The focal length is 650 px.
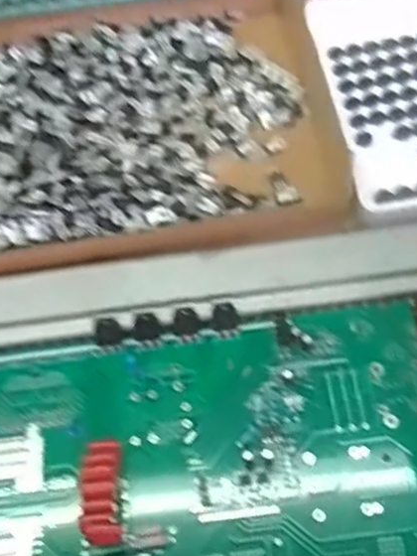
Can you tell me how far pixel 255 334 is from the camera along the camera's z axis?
388mm

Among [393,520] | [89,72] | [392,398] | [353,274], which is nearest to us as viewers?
[393,520]

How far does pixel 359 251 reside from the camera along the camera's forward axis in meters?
0.401

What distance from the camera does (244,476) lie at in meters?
0.343

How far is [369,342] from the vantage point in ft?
1.239

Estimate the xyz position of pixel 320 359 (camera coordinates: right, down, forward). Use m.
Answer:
(0.065, 0.047, 0.374)

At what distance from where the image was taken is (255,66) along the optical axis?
1.645 feet

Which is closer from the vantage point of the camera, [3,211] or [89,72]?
[3,211]

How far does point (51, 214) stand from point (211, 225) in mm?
105

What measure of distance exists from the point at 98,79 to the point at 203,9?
0.356 feet

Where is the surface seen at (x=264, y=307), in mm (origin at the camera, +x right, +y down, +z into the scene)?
(34, 18, 395)

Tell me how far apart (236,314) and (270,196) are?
94mm

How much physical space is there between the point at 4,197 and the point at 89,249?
0.078 m

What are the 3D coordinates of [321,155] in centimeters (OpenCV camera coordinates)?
(8.0, -8.6, 45.3)

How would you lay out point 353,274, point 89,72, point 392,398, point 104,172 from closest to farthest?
point 392,398
point 353,274
point 104,172
point 89,72

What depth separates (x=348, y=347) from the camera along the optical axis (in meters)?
0.377

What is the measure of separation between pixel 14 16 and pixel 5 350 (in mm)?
268

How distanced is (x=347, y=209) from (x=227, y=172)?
0.289 ft

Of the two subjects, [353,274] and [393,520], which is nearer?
[393,520]

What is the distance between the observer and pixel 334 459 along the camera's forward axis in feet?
1.126

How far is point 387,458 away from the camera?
34.0cm

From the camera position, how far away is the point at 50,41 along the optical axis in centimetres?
51.6
